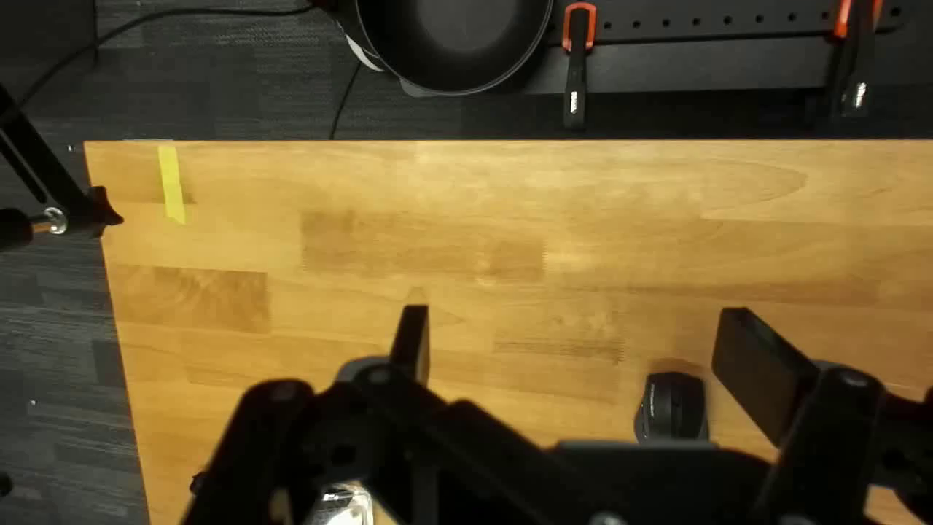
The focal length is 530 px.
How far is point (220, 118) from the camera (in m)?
1.466
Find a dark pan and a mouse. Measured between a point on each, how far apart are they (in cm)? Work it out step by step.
Dark pan: at (455, 43), depth ≈ 53.0 cm
Mouse: at (673, 405), depth ≈ 51.6 cm
Gap across the image ≈ 41.2 cm
Depth gap = 53.0 - 51.6 = 1.4 cm
Total distance = √(gap across the image² + depth gap²) = √(41.2² + 1.4²) = 41.2 cm
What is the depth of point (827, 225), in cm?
47.4
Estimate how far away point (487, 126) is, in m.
1.296
